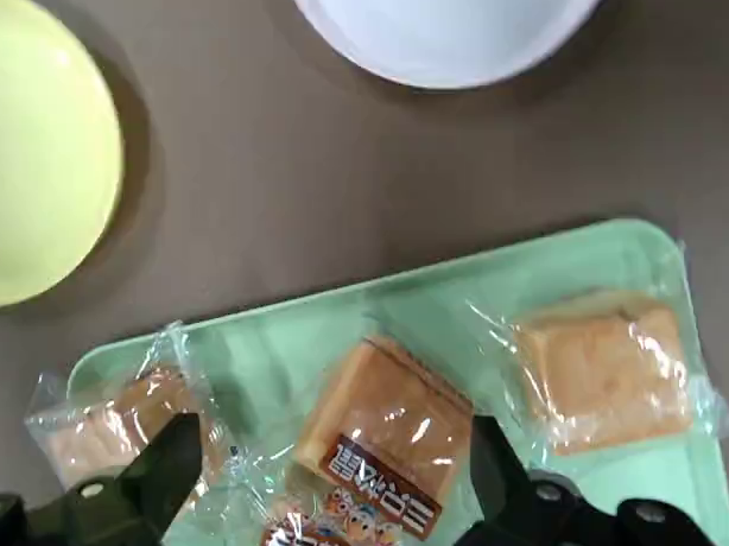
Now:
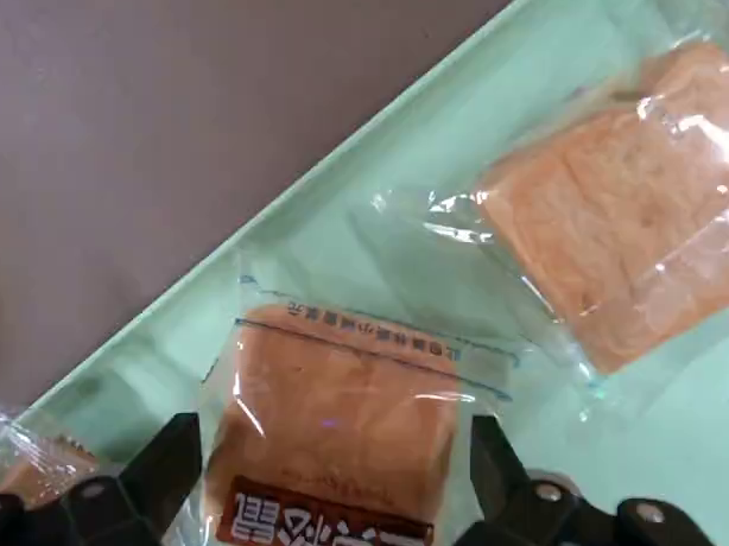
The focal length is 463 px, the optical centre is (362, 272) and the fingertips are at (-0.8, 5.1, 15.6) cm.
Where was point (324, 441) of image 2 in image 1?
[394, 430]
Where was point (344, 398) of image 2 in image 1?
[411, 410]
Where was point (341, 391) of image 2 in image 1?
[411, 405]
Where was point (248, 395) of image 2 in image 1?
[360, 387]
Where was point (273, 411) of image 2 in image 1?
[370, 401]
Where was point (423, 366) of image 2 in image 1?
[461, 409]
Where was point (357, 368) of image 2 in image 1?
[423, 396]
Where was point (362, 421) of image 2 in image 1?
[417, 428]
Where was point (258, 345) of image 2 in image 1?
[374, 360]
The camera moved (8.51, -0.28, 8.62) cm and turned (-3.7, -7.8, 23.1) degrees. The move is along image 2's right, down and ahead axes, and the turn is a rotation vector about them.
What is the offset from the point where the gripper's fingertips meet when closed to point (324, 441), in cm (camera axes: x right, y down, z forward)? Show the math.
Match in image 1: (394, 430)
Lens distortion: small
Corrected for the turn = (394, 430) rotated by (3.7, 7.8, -23.1) degrees = (510, 364)
Parallax in x = 510 - 324 = 186 px
Pixels from centre = 510 - 362 = 148 px
Depth = (focal length * move right - pixels from centre * move ahead) / parallax = (463 * 8.51 - 148 * 8.62) / 186 = (3940.13 - 1275.76) / 186 = 2664.37 / 186 = 14.3 cm
Right of the camera = (x - centre x) * depth / focal length = (324 - 362) * 14.3 / 463 = -1.2 cm
Down from the camera = (y - centre y) * depth / focal length = (441 - 272) * 14.3 / 463 = 5.2 cm
Offset = (right, down, depth) - fingertips = (-1.2, 5.2, 14.3) - (-0.8, 5.1, 15.6) = (-0.4, 0.1, -1.3) cm
Between the fingers? yes
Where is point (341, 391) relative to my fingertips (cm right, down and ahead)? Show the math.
Match in image 1: (411, 405)
Lens distortion: small
Corrected for the turn = (411, 405) rotated by (3.7, 7.8, -23.1) degrees = (517, 335)
Parallax in x = 517 - 341 = 176 px
Pixels from centre = 517 - 362 = 155 px
Depth = (focal length * move right - pixels from centre * move ahead) / parallax = (463 * 8.51 - 155 * 8.62) / 176 = (3940.13 - 1336.1) / 176 = 2604.03 / 176 = 14.8 cm
Right of the camera = (x - centre x) * depth / focal length = (341 - 362) * 14.8 / 463 = -0.7 cm
Down from the camera = (y - centre y) * depth / focal length = (391 - 272) * 14.8 / 463 = 3.8 cm
Offset = (right, down, depth) - fingertips = (-0.7, 3.8, 14.8) - (-0.8, 5.1, 15.6) = (0.1, -1.3, -0.8) cm
Between the fingers? maybe
